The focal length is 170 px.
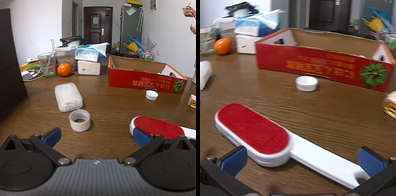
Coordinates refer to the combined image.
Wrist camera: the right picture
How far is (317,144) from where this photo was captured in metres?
0.227

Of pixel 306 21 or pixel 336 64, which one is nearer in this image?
pixel 336 64

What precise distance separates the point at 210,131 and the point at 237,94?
111mm

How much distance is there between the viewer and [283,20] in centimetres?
314.8

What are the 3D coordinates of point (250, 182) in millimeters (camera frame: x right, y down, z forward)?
(-56, 96, 174)

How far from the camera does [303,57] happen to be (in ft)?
1.233

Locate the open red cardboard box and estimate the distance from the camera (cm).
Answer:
[325,66], 36.9 cm

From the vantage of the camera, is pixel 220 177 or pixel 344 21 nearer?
pixel 220 177

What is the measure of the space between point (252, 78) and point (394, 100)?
0.309 m

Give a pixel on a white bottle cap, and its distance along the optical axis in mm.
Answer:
[306,83], 340 mm

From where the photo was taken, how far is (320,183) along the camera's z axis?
177 millimetres

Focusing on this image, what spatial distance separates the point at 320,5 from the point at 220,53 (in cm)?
447.3

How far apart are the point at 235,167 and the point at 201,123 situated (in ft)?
0.636

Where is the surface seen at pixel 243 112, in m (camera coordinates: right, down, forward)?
(-0.078, 0.020, 0.234)

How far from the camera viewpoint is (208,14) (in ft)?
9.311

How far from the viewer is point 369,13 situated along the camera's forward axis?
2.432 m

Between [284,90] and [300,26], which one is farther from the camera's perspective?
[300,26]

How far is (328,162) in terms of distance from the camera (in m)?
0.175

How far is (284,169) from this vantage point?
0.192 m
